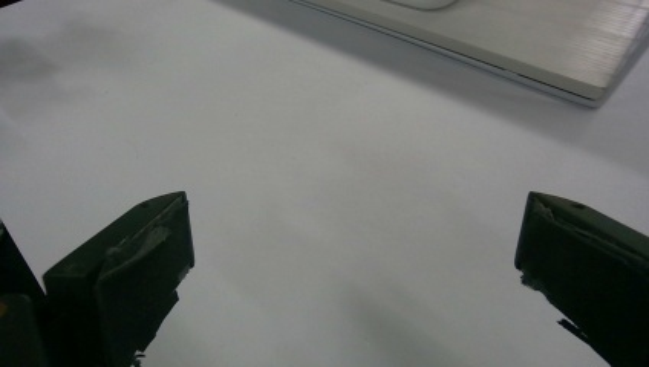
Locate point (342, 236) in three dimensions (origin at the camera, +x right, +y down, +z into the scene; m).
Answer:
(0.010, 0.029, 0.181)

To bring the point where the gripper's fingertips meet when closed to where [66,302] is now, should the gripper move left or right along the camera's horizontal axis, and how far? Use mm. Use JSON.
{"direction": "left", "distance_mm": 52}

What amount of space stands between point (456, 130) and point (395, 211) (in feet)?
0.252

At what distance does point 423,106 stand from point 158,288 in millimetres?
210

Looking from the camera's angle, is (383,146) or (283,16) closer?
(383,146)

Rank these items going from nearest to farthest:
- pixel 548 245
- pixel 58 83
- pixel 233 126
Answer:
1. pixel 548 245
2. pixel 233 126
3. pixel 58 83

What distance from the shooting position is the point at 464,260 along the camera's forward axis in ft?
0.549

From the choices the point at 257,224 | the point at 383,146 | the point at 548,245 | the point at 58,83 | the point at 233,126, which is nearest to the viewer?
the point at 548,245

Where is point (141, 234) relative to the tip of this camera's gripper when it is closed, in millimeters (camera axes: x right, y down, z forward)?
(-47, 4, -44)

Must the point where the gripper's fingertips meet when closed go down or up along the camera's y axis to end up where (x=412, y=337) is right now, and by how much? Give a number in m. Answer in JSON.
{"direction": "down", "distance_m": 0.063}

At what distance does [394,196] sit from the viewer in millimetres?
193

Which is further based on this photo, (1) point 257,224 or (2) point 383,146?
(2) point 383,146

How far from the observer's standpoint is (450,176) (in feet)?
0.649

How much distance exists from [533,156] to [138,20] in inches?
15.08

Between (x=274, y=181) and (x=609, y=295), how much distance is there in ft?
0.549

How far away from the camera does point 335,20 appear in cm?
31.4

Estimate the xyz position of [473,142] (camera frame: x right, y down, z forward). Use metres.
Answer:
(0.096, -0.026, 0.212)

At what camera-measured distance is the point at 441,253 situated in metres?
0.170

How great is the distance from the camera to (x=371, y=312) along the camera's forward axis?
0.513 feet

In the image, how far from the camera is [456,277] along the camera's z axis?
0.533ft

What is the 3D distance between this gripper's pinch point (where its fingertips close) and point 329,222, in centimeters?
7.6

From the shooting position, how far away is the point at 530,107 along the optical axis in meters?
0.226

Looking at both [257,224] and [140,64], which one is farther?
[140,64]

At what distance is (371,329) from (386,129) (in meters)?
0.128

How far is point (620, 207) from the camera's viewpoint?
0.177m

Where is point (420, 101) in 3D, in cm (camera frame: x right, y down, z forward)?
(6.9, -5.9, 23.9)

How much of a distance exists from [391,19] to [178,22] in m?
0.214
